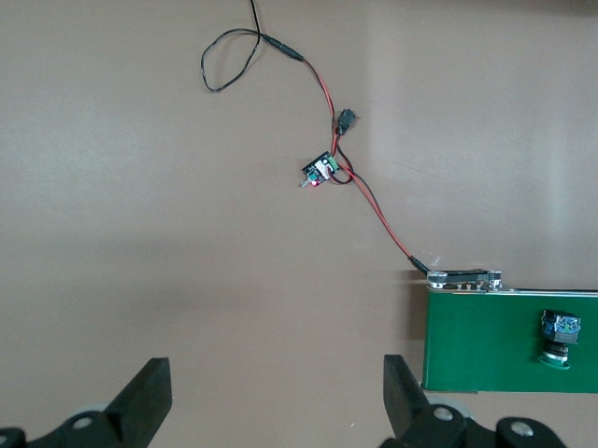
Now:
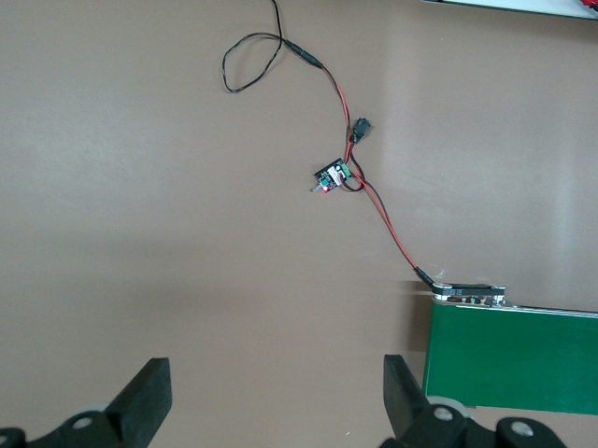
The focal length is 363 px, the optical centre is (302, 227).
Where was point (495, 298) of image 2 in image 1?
[492, 282]
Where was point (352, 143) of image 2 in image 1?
[338, 135]
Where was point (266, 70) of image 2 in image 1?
[246, 66]
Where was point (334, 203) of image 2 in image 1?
[323, 196]
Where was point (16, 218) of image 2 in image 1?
[8, 233]
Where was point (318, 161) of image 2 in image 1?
[305, 156]
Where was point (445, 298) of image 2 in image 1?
[440, 285]
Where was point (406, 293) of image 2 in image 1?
[402, 283]
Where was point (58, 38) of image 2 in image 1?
[34, 48]
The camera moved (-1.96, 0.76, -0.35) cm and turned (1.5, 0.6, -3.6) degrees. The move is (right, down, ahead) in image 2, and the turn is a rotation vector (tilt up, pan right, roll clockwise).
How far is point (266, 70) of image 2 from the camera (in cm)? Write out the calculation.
In image 1: (246, 66)
Lens distortion: small
With the camera's turn undone = (246, 66) rotated by (-1.5, -0.6, 3.6) degrees = (253, 74)
Disparity in x = 253 − 266 = -13 px
Pixels from centre = 253 − 302 = -49 px
Depth = (focal length × move right − pixels from centre × move ahead) ÷ disparity = (363 × (-1.96) − (-49) × (-0.35)) ÷ (-13) = (-711.48 − 17.15) ÷ (-13) = -728.63 ÷ (-13) = 56.0 cm
